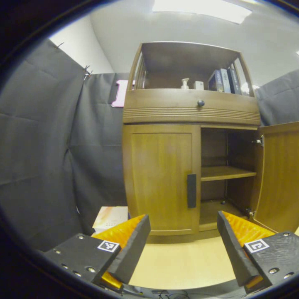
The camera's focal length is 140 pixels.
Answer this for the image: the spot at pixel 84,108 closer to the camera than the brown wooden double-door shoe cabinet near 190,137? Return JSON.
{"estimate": false}
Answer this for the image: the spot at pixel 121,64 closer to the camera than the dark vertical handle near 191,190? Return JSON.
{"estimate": false}
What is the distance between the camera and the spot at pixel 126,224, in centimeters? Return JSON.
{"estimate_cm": 12.6}
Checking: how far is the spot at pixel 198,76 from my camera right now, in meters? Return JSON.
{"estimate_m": 0.825}
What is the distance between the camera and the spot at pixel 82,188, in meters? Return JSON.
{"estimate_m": 0.970}
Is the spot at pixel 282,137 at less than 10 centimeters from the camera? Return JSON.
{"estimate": false}
